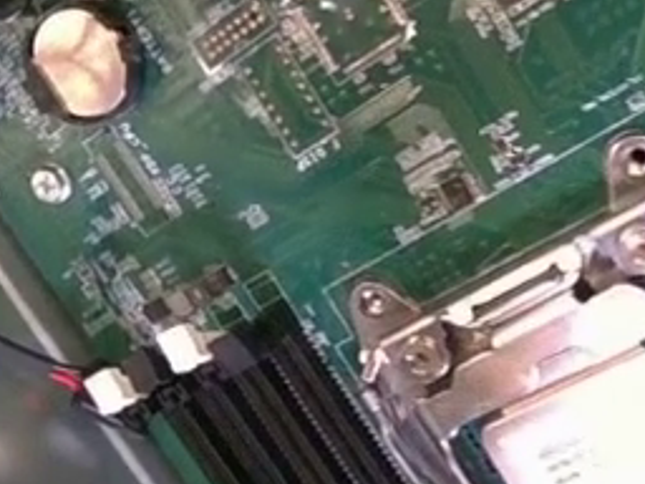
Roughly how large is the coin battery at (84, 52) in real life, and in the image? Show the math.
Real size ≈ 2.1 cm
Endpoints: (84, 6), (84, 119)
Apparent size = 119 − 6 = 113 px
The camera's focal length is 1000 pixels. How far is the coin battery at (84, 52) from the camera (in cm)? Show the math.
Distance = focal length × real size / apparent size = 1000 × 2.1 / 113 = 18.6 cm
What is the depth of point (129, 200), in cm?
19.6
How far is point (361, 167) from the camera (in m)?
0.181
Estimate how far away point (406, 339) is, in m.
0.184
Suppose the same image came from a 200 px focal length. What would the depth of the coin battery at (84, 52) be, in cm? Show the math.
Distance = focal length × real size / apparent size = 200 × 2.1 / 113 = 3.7 cm
